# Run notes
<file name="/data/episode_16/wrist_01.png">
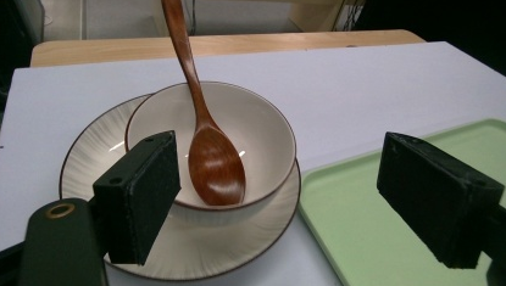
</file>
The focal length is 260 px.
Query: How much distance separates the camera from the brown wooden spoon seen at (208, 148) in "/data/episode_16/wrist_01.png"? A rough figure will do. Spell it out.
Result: Eight inches
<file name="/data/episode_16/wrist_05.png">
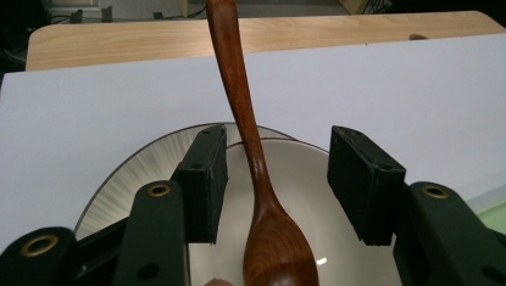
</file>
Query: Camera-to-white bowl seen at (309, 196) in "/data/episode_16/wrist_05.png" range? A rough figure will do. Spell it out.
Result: Six inches
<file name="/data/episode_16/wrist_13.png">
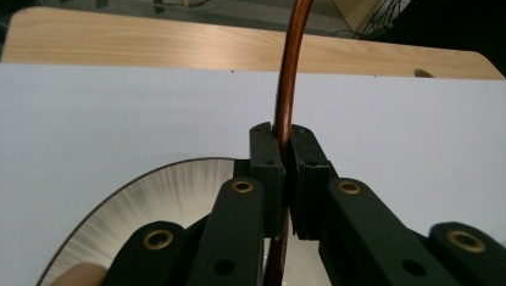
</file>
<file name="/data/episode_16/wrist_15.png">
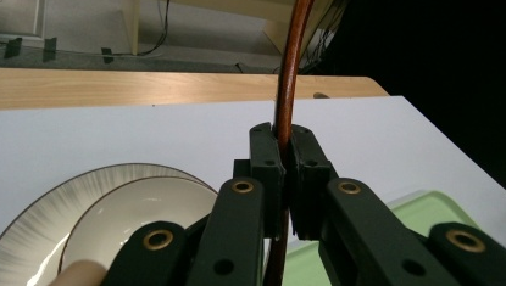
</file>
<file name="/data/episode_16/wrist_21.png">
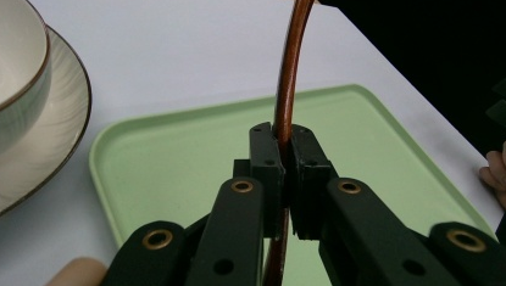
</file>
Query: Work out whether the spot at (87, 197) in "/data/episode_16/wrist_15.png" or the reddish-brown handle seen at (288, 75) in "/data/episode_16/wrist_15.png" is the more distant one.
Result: The spot at (87, 197) in "/data/episode_16/wrist_15.png"
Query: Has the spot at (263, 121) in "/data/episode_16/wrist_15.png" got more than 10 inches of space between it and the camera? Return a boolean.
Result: True
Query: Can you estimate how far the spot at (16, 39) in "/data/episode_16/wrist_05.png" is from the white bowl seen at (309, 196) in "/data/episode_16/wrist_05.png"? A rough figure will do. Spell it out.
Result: Fifty-seven inches
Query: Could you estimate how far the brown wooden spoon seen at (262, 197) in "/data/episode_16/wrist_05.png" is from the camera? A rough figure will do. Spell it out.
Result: Five inches
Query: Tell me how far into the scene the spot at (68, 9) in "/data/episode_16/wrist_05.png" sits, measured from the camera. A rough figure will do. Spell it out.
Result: Fifty-one inches
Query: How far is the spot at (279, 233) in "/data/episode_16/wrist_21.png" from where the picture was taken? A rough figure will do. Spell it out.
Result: Three inches
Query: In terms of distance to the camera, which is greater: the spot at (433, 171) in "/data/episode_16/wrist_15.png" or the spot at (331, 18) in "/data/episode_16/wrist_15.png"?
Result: The spot at (331, 18) in "/data/episode_16/wrist_15.png"
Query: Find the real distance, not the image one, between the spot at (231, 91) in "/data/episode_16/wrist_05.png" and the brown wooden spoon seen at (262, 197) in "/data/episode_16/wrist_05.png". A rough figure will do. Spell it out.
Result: Two inches
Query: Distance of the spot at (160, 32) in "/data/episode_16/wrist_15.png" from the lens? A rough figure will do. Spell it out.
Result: Sixty-eight inches
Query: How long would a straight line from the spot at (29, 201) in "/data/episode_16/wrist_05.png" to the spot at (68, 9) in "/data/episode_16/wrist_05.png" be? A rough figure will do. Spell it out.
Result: Sixty inches
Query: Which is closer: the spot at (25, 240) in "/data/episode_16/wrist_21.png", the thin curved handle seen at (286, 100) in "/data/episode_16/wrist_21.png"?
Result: The thin curved handle seen at (286, 100) in "/data/episode_16/wrist_21.png"
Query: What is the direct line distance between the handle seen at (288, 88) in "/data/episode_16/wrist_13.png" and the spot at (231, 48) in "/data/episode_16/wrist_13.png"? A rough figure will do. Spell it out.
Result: Ten inches
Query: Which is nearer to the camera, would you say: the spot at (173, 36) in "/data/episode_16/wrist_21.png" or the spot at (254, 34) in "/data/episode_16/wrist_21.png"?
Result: The spot at (173, 36) in "/data/episode_16/wrist_21.png"
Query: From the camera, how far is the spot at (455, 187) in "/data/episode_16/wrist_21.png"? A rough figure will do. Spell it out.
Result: Thirteen inches
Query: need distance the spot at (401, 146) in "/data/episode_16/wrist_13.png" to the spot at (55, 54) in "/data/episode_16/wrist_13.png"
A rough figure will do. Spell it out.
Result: Fourteen inches
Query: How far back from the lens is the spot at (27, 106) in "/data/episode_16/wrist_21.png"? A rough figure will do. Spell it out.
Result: Four inches
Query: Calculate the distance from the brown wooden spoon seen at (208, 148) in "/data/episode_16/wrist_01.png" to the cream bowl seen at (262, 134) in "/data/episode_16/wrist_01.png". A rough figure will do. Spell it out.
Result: Two inches
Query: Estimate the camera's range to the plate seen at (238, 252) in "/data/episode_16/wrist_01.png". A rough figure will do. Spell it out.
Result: Seven inches
